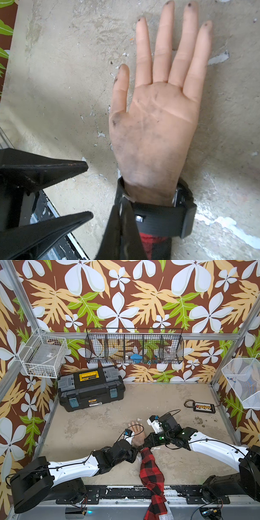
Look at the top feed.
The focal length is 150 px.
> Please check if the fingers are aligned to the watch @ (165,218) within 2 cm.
No
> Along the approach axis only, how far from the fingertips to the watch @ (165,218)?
~1.3 cm
